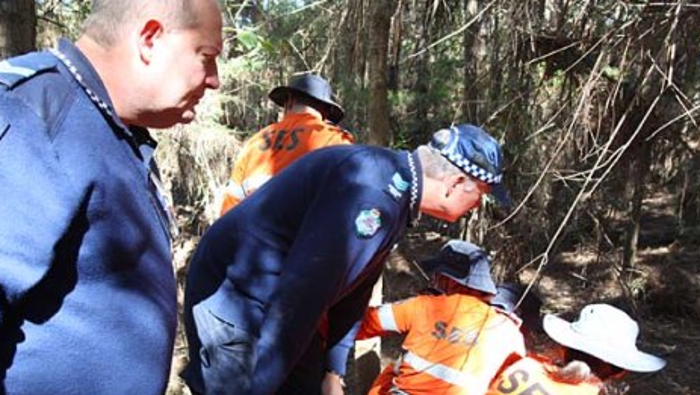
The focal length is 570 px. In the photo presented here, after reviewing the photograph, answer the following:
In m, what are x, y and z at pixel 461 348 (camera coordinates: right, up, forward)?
(0.57, -0.78, 2.93)

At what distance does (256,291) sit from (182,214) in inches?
343

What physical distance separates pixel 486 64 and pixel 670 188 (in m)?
6.42

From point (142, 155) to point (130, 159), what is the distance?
3.0 inches

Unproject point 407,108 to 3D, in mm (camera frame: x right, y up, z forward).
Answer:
(821, 1283, 8257)

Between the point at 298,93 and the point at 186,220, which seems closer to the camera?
the point at 298,93

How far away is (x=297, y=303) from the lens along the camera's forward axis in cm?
194

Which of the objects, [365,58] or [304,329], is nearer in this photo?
[304,329]

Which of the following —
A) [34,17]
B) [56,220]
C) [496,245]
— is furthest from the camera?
[496,245]

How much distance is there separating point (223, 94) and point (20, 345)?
6586mm

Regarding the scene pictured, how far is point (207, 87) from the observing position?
4.36 ft

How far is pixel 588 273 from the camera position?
25.9 feet

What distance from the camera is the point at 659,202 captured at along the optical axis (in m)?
12.1

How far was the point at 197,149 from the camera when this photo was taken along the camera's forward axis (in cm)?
718

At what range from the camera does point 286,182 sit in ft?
7.25

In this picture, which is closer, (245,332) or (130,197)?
(130,197)

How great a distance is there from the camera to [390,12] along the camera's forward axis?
12.7 feet

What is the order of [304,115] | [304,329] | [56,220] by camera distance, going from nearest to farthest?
[56,220]
[304,329]
[304,115]

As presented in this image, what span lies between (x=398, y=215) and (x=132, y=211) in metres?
1.12

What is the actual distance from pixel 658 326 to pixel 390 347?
3.13m

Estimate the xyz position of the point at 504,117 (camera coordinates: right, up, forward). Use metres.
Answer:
(1.07, 0.56, 4.01)

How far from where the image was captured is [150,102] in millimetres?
1239

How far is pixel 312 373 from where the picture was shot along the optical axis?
8.35 feet
